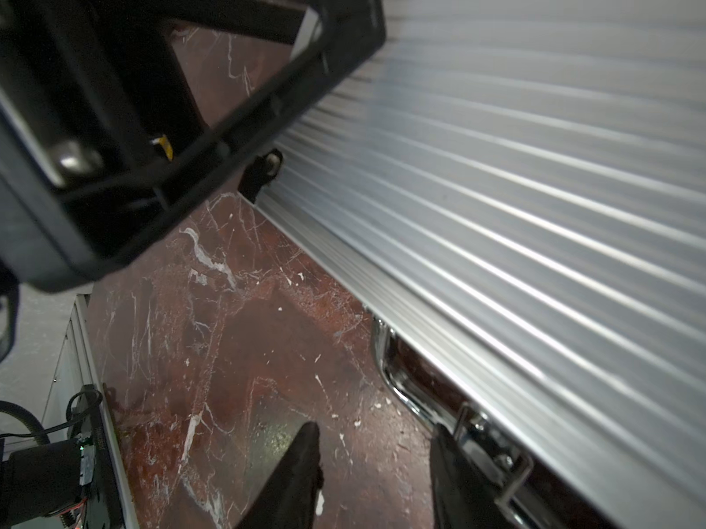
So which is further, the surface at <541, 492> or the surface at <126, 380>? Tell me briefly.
My answer is the surface at <126, 380>.
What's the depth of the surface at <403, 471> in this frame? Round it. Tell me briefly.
That's 12 centimeters.
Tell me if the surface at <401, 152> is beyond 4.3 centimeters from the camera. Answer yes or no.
yes
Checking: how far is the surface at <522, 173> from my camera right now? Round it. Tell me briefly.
6 centimeters, roughly.
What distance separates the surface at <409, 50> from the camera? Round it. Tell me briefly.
Looks like 7 centimeters.
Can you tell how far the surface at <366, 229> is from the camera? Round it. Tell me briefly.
7 centimeters, roughly.
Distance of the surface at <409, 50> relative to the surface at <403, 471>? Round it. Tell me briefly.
About 14 centimeters, straight-line.
